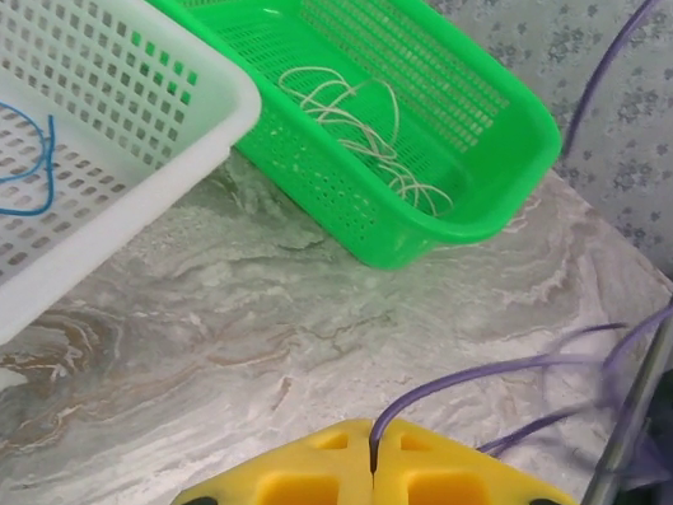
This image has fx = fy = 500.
Which one is closer up, the spot at pixel (452,153) or the spot at pixel (166,22)? Format: JSON
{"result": "spot at pixel (166,22)"}
Please compare the spot at pixel (267,111) and the spot at pixel (211,23) and say which is nearer to the camera. Format: JSON
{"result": "spot at pixel (267,111)"}
how far the spot at pixel (590,97) from the spot at pixel (463,345)
In metres, please. Format: JSON
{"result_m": 0.411}
Depth of the spot at pixel (272,71) from the viewer, in metres? Format: JSON
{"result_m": 0.490}
Which of the two, the spot at pixel (590,97) or the spot at pixel (463,345), is further from the camera? Format: JSON
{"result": "spot at pixel (590,97)"}
how far between the spot at pixel (272,71) and the spot at pixel (211,23)
In metres, please. Format: JSON
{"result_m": 0.077}
